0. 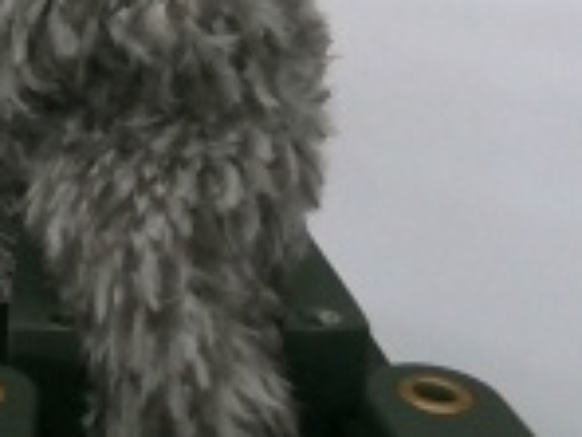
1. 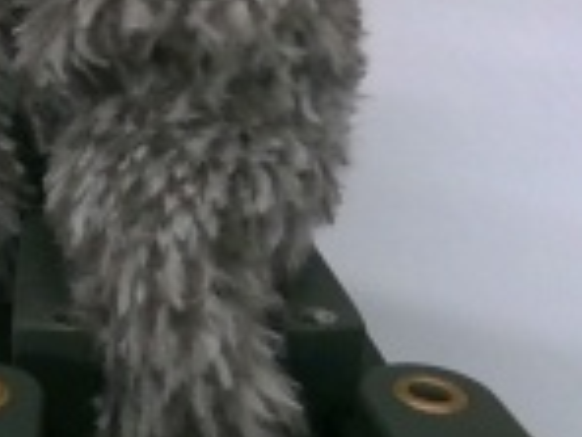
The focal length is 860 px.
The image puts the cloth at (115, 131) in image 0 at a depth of 8.5 cm.
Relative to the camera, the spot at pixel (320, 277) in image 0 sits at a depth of 9.0 cm.
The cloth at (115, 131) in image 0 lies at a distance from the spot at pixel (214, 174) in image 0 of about 1.1 cm.
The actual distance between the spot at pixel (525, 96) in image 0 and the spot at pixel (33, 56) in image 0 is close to 18.1 cm.
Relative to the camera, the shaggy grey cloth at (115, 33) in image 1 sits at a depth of 7.9 cm.
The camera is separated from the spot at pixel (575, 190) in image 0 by 23.0 cm.
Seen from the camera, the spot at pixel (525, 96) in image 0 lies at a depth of 24.3 cm.
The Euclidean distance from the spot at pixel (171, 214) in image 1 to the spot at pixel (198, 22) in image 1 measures 1.8 cm.
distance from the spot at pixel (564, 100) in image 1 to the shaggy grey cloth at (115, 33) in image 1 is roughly 16.6 cm
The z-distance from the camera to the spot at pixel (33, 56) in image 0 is 8.3 cm.
